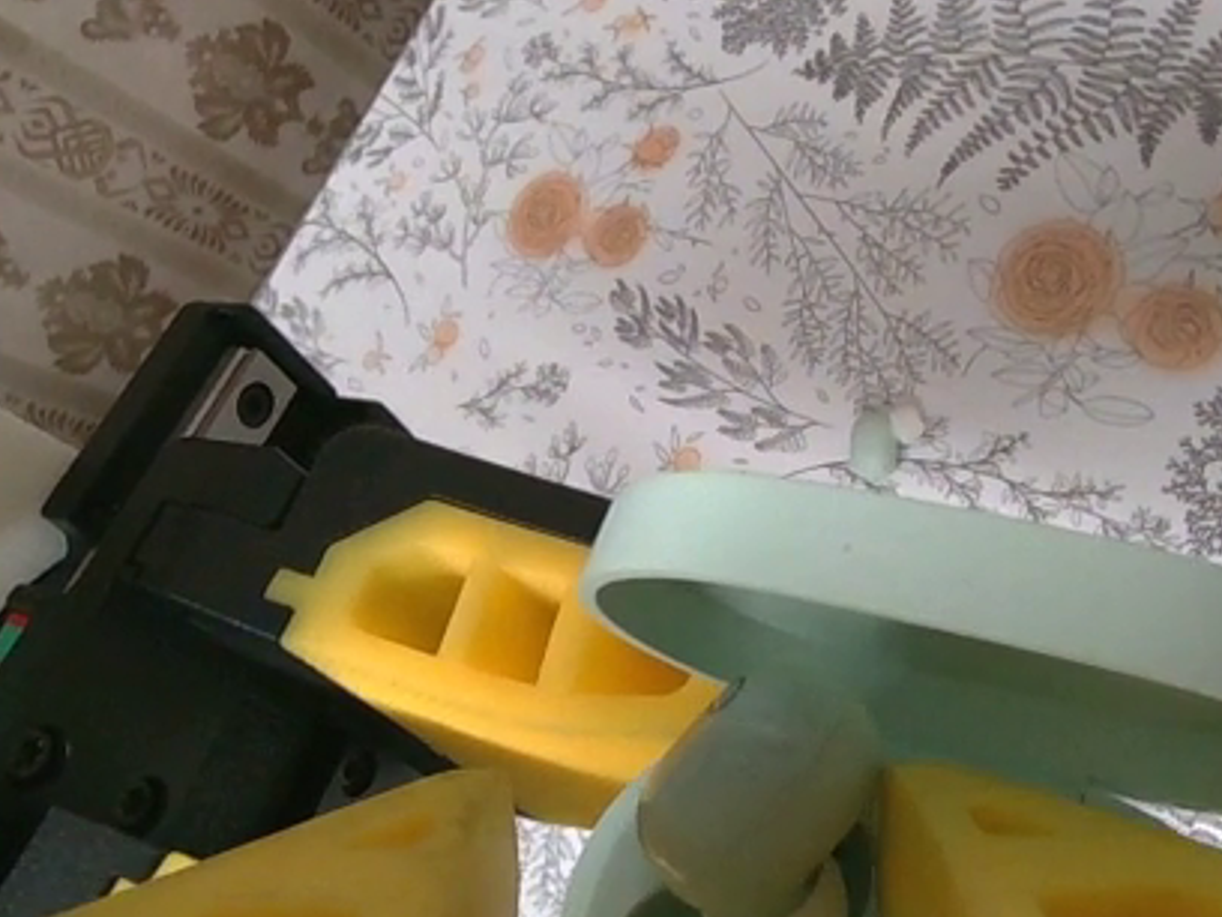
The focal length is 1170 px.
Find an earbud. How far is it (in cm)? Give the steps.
Position in the image: (750, 807)
Edges: (639, 804), (839, 844)
Apparent span = √((839 - 639)² + (844 - 804)²) = 204 px
Physical span ≈ 1.5 cm
Depth = focal length × physical span / apparent span = 1170 × 1.5 / 204 = 8.6 cm
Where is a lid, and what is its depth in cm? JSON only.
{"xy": [1196, 726], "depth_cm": 9.4}
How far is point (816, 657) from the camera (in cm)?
10.5
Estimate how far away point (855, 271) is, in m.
0.41
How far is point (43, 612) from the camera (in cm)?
12.7
